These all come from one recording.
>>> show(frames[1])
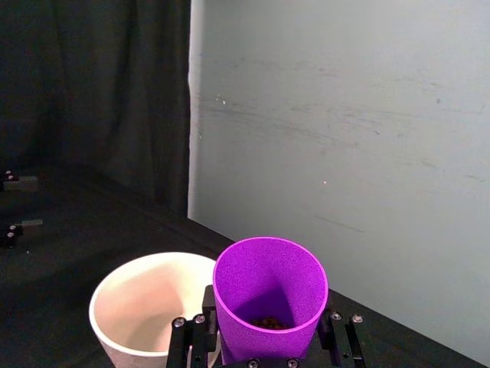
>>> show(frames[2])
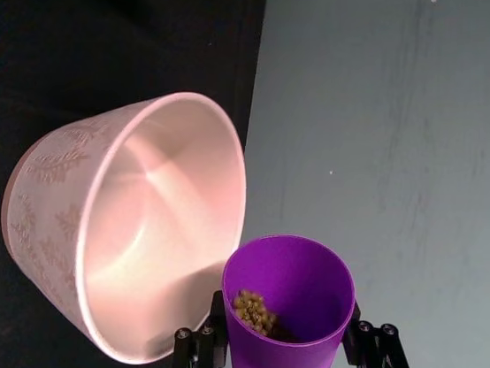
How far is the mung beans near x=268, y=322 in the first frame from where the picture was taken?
The mung beans near x=268, y=322 in the first frame sits about 16.2 centimetres away.
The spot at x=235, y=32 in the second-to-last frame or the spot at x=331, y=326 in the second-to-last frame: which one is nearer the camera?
Should be the spot at x=331, y=326 in the second-to-last frame.
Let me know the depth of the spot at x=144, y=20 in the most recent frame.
Roughly 25.9 centimetres.
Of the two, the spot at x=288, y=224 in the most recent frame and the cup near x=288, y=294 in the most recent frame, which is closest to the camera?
the cup near x=288, y=294 in the most recent frame
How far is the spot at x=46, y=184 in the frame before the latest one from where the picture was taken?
I'd say 63.6 centimetres.
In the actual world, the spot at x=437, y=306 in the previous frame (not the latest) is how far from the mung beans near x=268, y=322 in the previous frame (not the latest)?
Approximately 65.2 centimetres.
